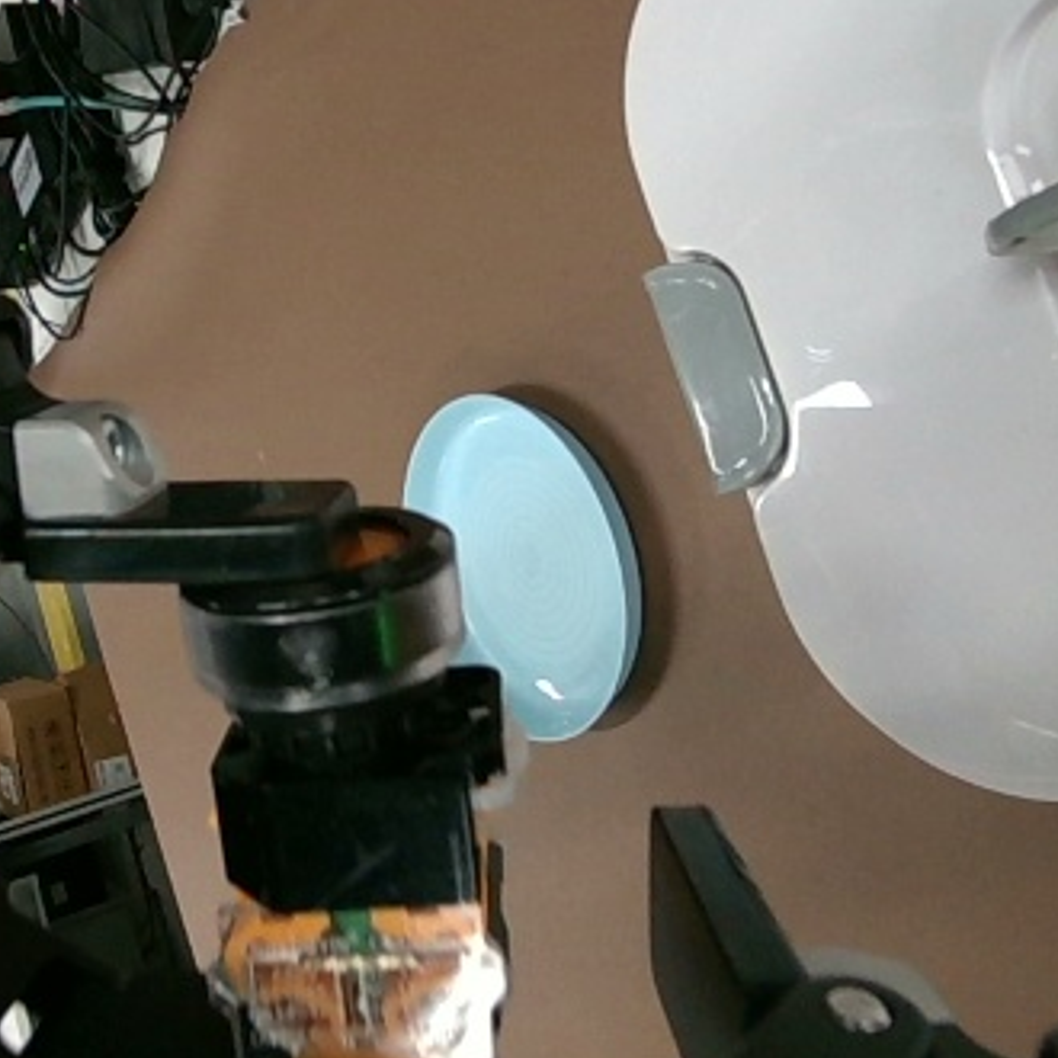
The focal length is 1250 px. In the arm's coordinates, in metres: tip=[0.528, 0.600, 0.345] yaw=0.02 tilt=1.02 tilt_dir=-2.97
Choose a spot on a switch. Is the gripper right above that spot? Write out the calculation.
Switch: pixel (354, 848)
Spot straight below the gripper: (409, 789)
Error right in the image ≈ -0.004 m
Error up in the image ≈ -0.009 m
Image right, in the arm's axes = (cos(yaw), sin(yaw)) = (cos(0.02), sin(0.02)) = (1.000, 0.020)
Image up, in the arm's axes = (-sin(yaw), cos(yaw)) = (-0.020, 1.000)
Move = error right × image right + error up × image up = -0.004 × (1.000, 0.020) + (-0.009) × (-0.020, 1.000) = (-0.004, -0.009) m
New position = tip + move = (0.528, 0.600) + (-0.004, -0.009) = (0.524, 0.591) m
Distance to move = √((-0.004)² + (-0.009)²) = 0.010 m
Lined up (within 0.02 m)? 0.010 < 0.02, so yes
